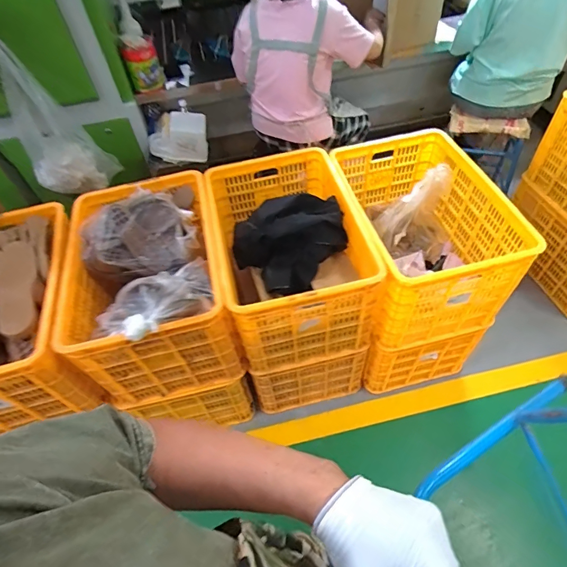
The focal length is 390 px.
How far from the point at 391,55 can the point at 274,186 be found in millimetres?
986

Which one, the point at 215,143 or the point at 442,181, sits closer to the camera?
the point at 442,181

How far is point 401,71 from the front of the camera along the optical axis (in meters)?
1.993

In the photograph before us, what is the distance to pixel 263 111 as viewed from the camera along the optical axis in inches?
63.11

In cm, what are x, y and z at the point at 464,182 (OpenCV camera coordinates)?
(61.2, -34.2, 131.4)

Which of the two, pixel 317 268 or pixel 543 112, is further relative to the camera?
pixel 543 112

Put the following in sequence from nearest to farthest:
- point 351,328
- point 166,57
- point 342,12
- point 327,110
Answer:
point 351,328 < point 342,12 < point 327,110 < point 166,57

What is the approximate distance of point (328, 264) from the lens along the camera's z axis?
3.846ft

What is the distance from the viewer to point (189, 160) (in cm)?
186.7

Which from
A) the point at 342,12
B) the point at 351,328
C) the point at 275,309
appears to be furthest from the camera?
the point at 342,12

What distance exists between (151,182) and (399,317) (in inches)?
36.50

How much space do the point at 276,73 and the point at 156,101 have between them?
648 mm

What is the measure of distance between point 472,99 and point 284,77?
0.906 m

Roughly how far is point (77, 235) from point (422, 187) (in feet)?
3.784

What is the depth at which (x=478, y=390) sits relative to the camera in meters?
1.479

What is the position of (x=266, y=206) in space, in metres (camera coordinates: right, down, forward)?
(-0.057, -0.261, 1.320)

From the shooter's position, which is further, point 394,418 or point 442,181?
point 394,418

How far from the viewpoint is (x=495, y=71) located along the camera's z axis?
1658 millimetres

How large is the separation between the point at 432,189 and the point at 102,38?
1431mm

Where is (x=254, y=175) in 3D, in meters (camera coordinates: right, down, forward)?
(-0.106, -0.388, 1.402)

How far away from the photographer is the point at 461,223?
4.486ft

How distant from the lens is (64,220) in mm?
1419

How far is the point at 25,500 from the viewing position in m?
0.215
